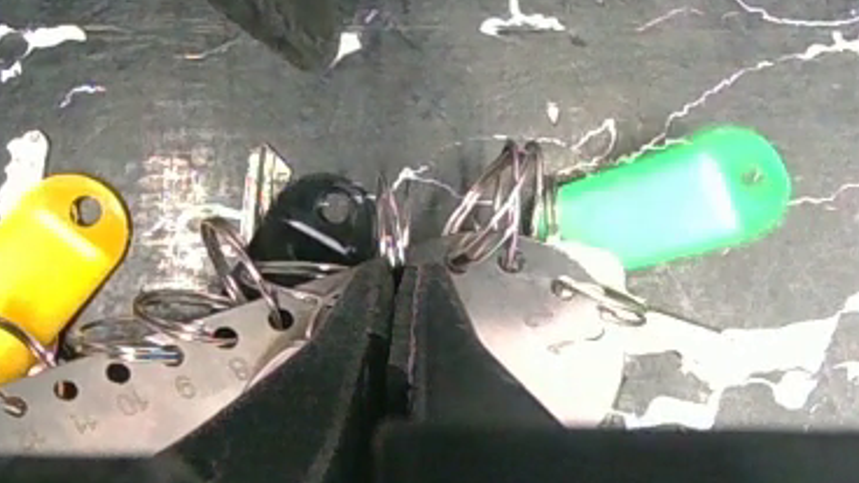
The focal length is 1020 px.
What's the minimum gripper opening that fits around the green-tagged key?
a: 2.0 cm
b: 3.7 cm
a: 2.0 cm
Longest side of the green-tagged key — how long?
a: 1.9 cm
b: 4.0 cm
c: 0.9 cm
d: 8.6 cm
b: 4.0 cm
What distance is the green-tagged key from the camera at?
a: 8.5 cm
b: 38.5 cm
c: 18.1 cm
c: 18.1 cm
